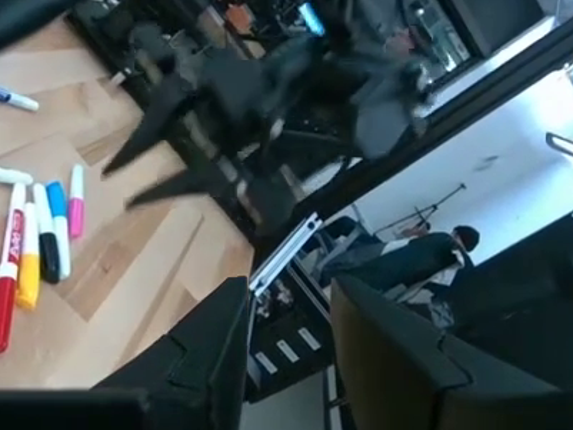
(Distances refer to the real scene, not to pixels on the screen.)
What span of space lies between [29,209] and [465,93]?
530 millimetres

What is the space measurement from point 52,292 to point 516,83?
582 millimetres

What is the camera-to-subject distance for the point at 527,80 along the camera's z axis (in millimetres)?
602

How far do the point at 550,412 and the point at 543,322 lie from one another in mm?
2654

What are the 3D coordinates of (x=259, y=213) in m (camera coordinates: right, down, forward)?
(-0.021, -0.001, 0.353)

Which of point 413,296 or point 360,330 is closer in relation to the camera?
point 360,330

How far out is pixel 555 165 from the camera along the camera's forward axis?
421.8 centimetres

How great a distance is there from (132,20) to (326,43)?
0.36m

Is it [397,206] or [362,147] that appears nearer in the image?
[362,147]

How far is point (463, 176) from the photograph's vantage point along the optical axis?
453.7 centimetres

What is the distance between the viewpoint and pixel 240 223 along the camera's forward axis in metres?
0.69

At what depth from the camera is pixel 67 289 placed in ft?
1.05

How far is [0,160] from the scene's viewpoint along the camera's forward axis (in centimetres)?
33.4

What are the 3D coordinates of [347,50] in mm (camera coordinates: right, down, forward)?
(45, -122, 347)

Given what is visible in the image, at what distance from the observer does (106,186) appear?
0.44 m

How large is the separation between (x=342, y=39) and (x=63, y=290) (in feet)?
0.91

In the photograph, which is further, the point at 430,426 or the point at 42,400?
the point at 430,426

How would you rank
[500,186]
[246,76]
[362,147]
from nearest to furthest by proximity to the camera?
[246,76] < [362,147] < [500,186]

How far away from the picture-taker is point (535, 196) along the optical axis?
4.12 m

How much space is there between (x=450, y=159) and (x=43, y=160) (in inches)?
179.00

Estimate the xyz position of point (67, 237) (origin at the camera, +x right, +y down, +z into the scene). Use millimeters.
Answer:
(-172, 18, 350)

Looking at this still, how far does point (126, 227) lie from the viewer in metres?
0.43

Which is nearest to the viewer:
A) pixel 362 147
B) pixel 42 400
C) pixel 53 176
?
pixel 42 400
